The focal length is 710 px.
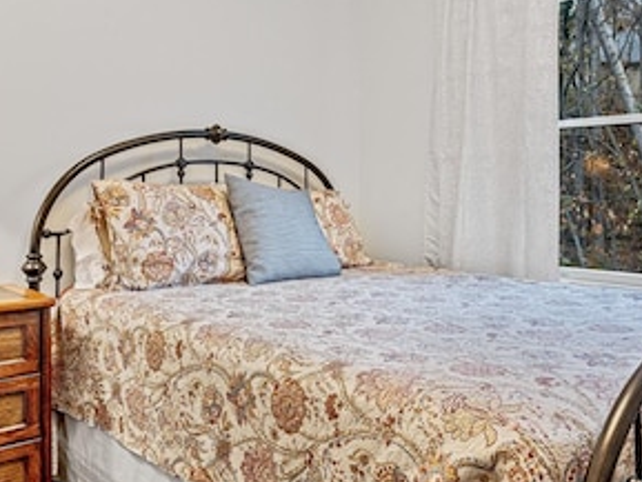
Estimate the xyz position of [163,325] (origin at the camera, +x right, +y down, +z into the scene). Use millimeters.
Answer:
(-461, 246, 2137)

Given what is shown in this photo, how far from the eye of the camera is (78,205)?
3.01 meters

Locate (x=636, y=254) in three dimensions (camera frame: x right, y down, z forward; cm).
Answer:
(136, 6, 302)

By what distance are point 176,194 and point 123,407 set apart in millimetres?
949

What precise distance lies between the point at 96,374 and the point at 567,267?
2072 millimetres

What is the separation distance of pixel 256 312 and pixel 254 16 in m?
1.91

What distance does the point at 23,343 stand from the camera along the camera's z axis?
238cm

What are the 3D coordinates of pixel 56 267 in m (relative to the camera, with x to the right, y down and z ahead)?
(-1.07, 0.10, 2.95)

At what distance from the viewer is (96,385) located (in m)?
2.41

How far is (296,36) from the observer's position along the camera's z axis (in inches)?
147

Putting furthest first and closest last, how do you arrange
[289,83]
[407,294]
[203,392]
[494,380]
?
[289,83]
[407,294]
[203,392]
[494,380]

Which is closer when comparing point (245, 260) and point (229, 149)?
point (245, 260)

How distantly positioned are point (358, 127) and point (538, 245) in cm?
135

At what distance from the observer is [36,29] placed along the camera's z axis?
286 cm

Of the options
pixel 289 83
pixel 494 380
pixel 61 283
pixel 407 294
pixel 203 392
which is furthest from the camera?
pixel 289 83

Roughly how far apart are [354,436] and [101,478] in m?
1.35

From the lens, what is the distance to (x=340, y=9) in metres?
3.94

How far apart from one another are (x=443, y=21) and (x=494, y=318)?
6.36ft

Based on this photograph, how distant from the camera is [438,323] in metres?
2.00

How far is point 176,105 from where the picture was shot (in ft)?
10.8

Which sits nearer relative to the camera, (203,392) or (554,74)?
(203,392)

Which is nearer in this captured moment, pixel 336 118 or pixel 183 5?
pixel 183 5

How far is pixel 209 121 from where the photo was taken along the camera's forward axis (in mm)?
3399
